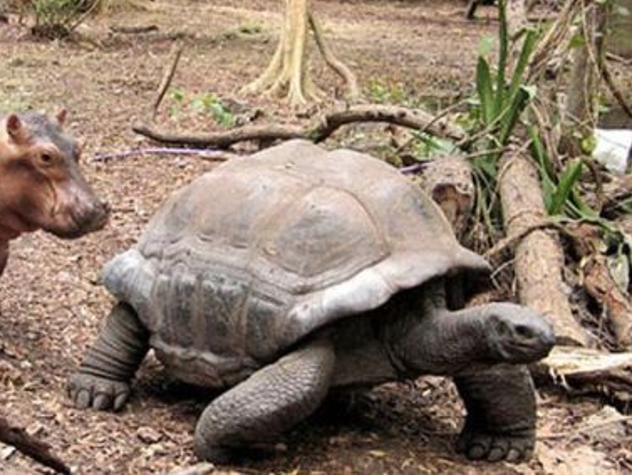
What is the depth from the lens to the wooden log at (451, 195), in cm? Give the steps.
Edge pixels: (425, 164), (467, 225)
Physical size parallel to the image plane: about 32.0 cm
Size in the image = sqrt((467 - 425)^2 + (225 - 164)^2) = 74 px
Focal length: about 1160 px
Distance = focal length * physical size / size in the image = 1160 * 32.0 / 74 = 501.6 cm
